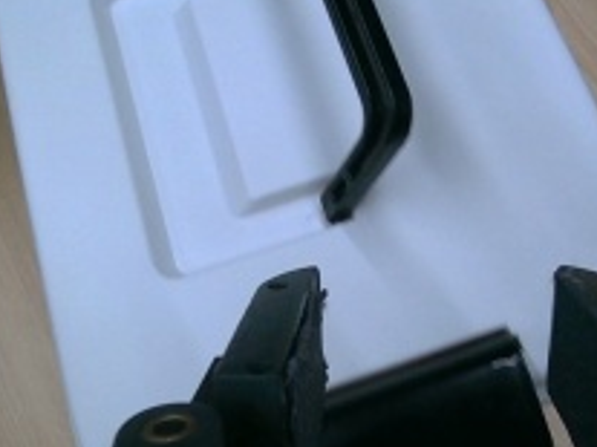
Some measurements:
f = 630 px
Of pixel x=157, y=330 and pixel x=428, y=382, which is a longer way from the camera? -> It's pixel x=157, y=330.
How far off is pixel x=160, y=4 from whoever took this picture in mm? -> The camera is 227mm from pixel x=160, y=4.
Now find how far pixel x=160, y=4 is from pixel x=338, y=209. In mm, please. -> About 102mm, straight-line.
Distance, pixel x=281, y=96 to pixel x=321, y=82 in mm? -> Roughly 14mm.
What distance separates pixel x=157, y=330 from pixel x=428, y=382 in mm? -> 77mm
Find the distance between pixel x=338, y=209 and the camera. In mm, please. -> Close to 180mm.
